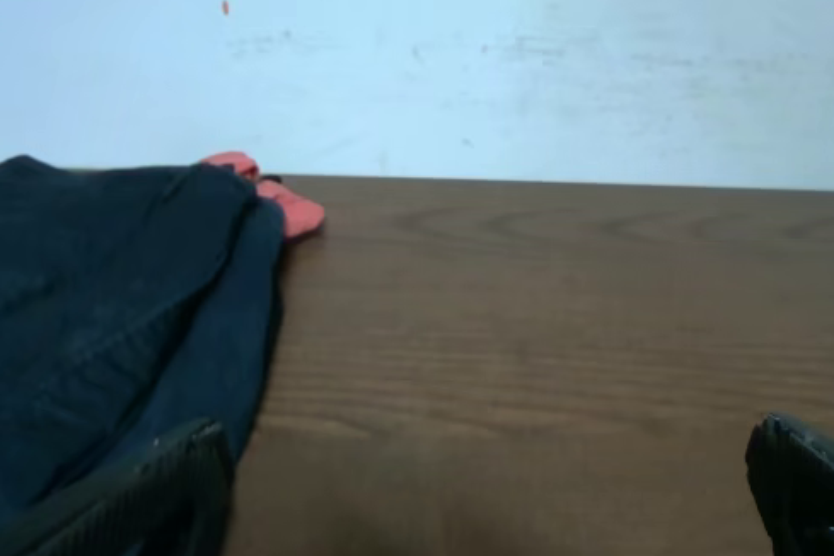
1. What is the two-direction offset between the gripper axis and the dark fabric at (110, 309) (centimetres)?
Left 22.3 centimetres, down 9.8 centimetres
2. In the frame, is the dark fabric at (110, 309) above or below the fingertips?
Above
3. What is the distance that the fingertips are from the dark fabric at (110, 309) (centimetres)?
Approx. 31.5 centimetres
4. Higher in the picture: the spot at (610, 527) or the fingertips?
The fingertips
